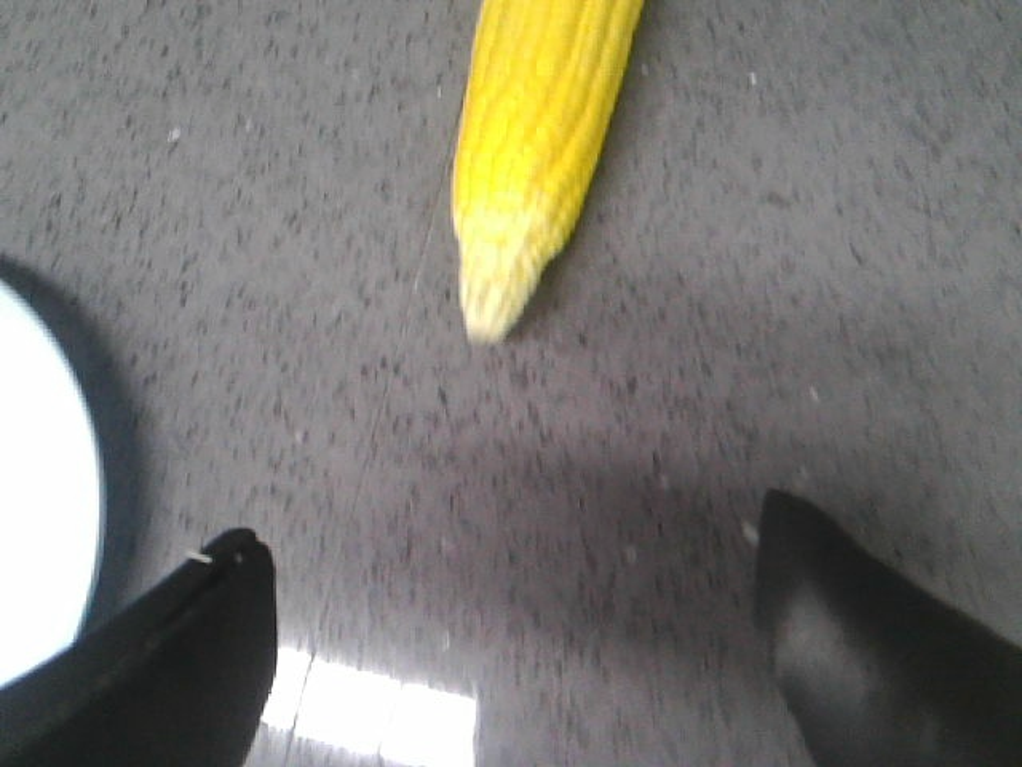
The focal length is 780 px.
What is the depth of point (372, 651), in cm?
24.2
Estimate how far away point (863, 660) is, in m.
0.088
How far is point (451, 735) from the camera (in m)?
0.237
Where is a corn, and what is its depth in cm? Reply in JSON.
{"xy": [548, 56], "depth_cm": 23.7}
